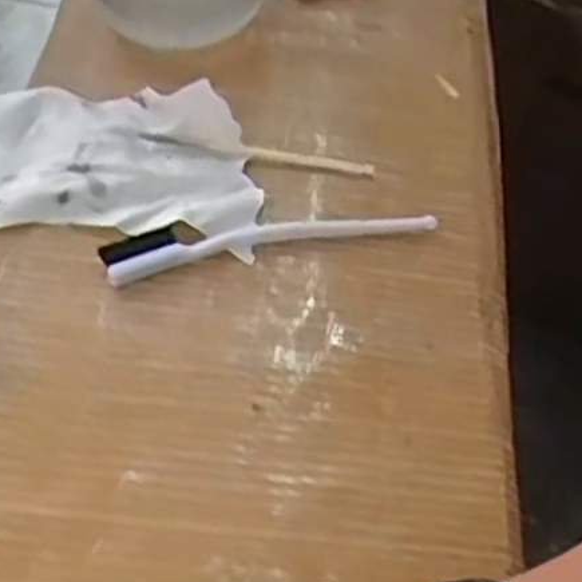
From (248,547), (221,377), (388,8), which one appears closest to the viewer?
(248,547)

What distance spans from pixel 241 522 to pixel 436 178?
0.23m

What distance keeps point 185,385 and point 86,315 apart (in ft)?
0.20

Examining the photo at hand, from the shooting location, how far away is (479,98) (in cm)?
59.0

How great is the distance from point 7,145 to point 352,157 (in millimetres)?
187

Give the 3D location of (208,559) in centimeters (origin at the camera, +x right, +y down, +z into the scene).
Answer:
(-3.3, 10.7, 39.0)

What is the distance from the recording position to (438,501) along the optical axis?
1.358 feet

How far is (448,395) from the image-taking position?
1.471 ft

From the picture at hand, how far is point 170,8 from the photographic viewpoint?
549 millimetres

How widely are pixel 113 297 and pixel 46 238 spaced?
50 millimetres

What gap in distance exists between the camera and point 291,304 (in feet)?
1.55

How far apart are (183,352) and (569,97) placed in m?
0.67

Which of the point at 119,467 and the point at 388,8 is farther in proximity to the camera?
the point at 388,8

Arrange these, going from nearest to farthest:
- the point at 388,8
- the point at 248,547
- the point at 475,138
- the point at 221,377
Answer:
the point at 248,547
the point at 221,377
the point at 475,138
the point at 388,8

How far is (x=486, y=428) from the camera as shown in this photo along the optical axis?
441 mm

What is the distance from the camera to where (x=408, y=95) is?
0.59 metres

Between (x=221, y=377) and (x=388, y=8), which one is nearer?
(x=221, y=377)

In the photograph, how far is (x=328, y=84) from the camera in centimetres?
58.7

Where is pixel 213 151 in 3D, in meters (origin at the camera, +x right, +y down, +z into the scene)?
(-0.043, -0.077, 0.538)

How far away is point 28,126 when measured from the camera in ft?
1.76

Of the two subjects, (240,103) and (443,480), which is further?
(240,103)

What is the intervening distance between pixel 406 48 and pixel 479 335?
22.7 cm

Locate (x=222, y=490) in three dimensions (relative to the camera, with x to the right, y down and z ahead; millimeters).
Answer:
(-29, 84, 412)
